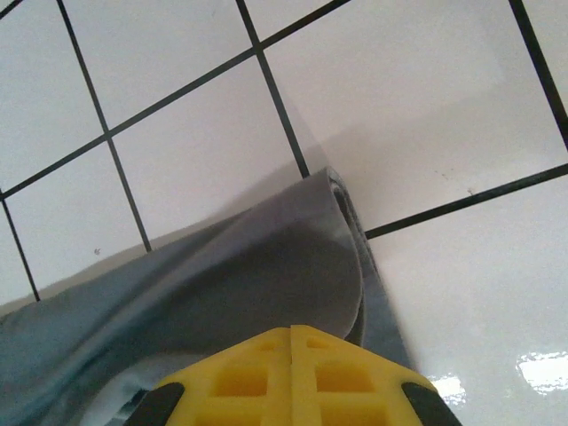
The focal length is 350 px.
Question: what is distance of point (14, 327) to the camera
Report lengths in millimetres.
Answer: 231 mm

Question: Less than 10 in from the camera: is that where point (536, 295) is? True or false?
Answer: True

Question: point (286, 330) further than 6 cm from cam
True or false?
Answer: True

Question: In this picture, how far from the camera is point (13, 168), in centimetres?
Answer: 22.4 cm

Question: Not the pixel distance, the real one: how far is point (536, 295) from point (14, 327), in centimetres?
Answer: 29.8 cm

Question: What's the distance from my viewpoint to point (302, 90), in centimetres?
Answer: 16.0 cm

